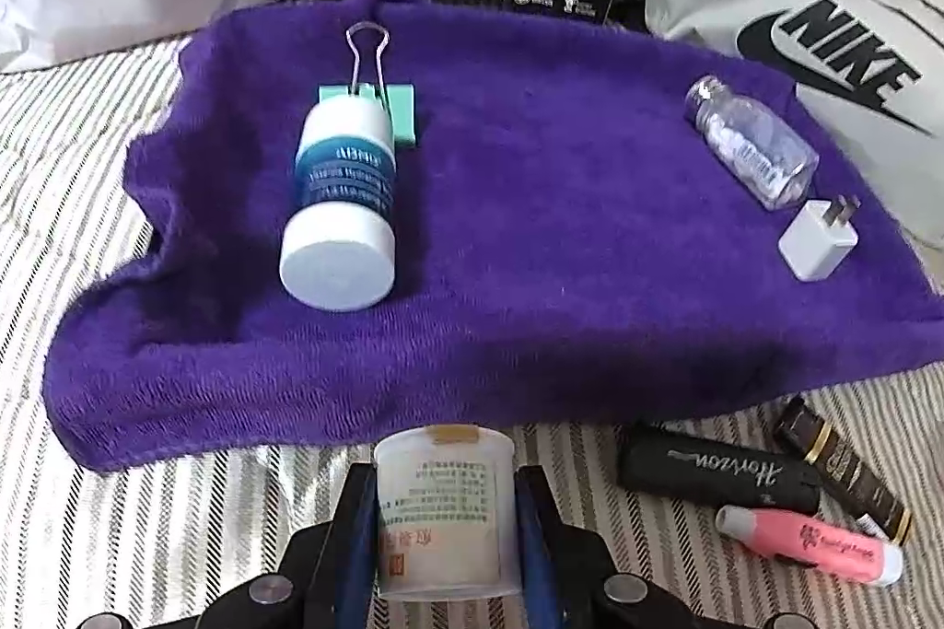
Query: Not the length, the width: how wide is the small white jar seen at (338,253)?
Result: 3.0 cm.
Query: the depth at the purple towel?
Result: 21.0 cm.
